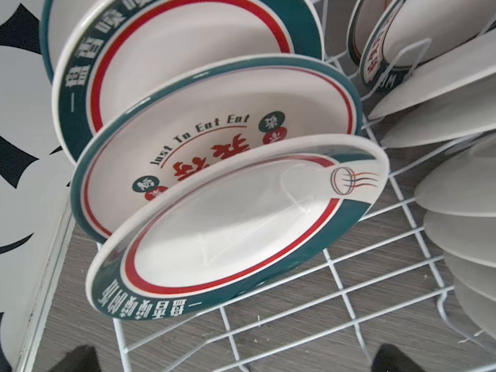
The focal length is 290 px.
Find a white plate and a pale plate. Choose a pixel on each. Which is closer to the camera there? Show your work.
White plate: pixel (479, 237), depth ≈ 16.9 cm
Pale plate: pixel (257, 214), depth ≈ 21.5 cm
Depths: 16.9 < 21.5
Closer to the camera: white plate
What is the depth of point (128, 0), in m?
0.139
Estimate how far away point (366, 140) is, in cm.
13.6
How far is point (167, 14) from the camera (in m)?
0.160
